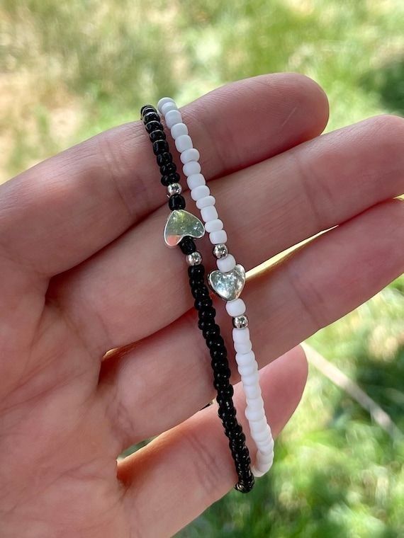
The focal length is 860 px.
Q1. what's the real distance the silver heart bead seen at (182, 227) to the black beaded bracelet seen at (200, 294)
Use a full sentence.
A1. The silver heart bead seen at (182, 227) and the black beaded bracelet seen at (200, 294) sit about 13 mm from each other.

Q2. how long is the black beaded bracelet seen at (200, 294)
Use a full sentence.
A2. In real life, the black beaded bracelet seen at (200, 294) is about 76 mm long.

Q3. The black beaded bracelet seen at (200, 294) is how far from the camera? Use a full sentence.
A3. In camera coordinates, the black beaded bracelet seen at (200, 294) has a depth of 164 mm.

